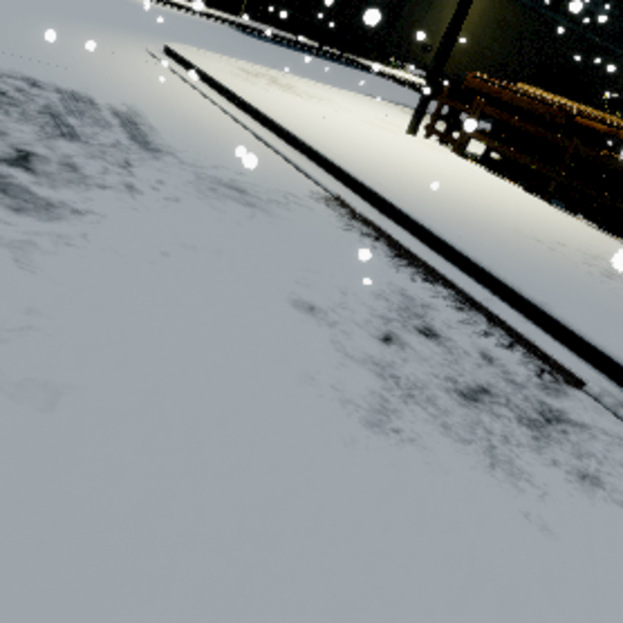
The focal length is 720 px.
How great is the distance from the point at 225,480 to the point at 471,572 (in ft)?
4.10

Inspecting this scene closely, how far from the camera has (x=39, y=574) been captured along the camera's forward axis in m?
2.55

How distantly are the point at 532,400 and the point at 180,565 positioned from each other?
3.63 m

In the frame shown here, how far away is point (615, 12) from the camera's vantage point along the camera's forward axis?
34.6m

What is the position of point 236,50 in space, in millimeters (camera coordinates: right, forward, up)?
(-2561, 23208, 8598)

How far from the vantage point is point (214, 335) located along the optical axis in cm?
473

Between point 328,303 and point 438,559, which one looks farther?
point 328,303

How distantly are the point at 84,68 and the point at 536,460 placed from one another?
393 inches

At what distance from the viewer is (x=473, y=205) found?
1083 cm

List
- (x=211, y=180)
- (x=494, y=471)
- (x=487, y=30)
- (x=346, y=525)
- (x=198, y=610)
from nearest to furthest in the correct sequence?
(x=198, y=610) < (x=346, y=525) < (x=494, y=471) < (x=211, y=180) < (x=487, y=30)

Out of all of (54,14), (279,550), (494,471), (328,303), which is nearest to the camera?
(279,550)

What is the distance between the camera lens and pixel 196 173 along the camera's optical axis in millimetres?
8153

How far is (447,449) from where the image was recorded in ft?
14.9

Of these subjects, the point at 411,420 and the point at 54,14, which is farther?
the point at 54,14

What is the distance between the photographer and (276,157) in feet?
34.3

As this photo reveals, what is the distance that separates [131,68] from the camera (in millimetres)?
13219

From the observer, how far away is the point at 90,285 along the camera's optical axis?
15.4 ft

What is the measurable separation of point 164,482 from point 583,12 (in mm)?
38580

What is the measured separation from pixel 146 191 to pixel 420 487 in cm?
425

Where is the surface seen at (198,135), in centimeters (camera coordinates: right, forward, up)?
(-165, 1002, 251)

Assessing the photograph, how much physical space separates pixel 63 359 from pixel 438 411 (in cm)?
249

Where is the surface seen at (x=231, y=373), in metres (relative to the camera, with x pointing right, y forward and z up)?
(-0.51, 4.36, -0.37)

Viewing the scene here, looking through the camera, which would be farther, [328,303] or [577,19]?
[577,19]
